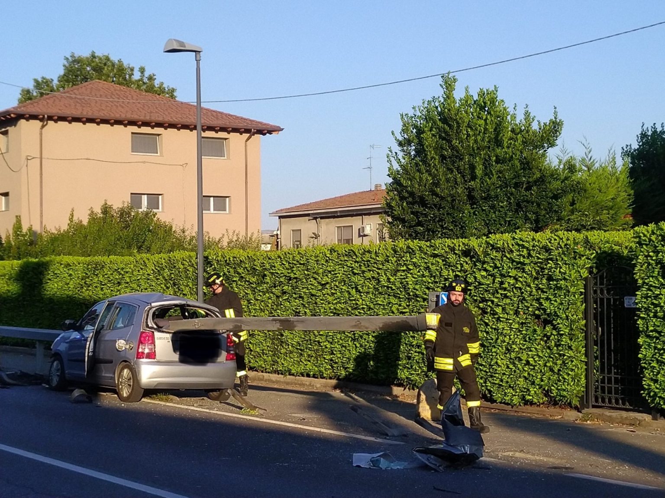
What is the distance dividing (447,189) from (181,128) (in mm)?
17963

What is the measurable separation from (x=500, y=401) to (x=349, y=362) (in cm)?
334

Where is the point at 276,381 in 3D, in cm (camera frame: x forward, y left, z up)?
(1727, 111, -265)

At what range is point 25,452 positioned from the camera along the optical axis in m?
9.07

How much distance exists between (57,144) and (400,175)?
55.9 feet

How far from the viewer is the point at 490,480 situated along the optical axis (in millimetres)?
7953

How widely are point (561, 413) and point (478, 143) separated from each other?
13.0m

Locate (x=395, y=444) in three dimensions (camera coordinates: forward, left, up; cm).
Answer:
(998, -72, -225)

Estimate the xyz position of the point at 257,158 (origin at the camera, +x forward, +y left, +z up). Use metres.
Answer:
(40.75, 3.50, 4.25)

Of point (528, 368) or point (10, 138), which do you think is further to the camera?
point (10, 138)

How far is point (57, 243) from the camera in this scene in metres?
33.0

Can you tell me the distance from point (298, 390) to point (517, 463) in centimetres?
781

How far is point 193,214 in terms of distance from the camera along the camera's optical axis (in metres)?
39.4

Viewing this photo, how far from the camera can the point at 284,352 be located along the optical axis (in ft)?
55.8

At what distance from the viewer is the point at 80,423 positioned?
11.2 m

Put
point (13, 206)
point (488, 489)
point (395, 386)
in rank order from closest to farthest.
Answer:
point (488, 489), point (395, 386), point (13, 206)

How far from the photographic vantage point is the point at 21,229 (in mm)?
34281

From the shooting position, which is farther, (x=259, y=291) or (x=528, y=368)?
(x=259, y=291)

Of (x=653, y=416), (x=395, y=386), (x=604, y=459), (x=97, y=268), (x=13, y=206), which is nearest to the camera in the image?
(x=604, y=459)

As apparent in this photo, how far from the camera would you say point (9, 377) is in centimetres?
1622

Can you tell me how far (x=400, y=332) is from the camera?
14.5m

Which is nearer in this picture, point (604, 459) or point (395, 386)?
point (604, 459)

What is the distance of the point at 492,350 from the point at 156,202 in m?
27.7
